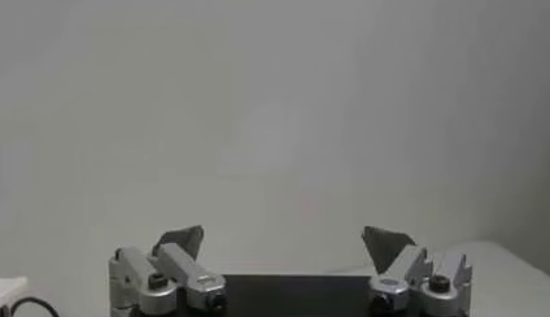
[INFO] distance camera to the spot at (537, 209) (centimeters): 61.3
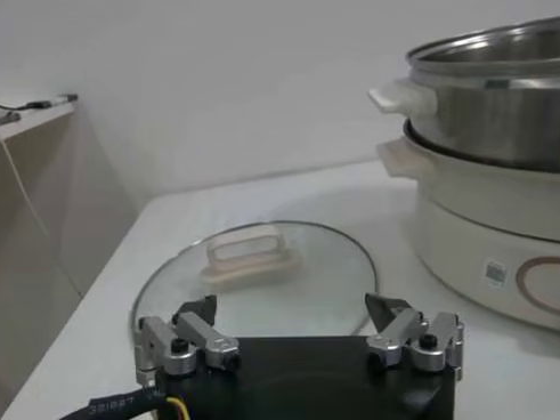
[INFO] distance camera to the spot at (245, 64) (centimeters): 65.5
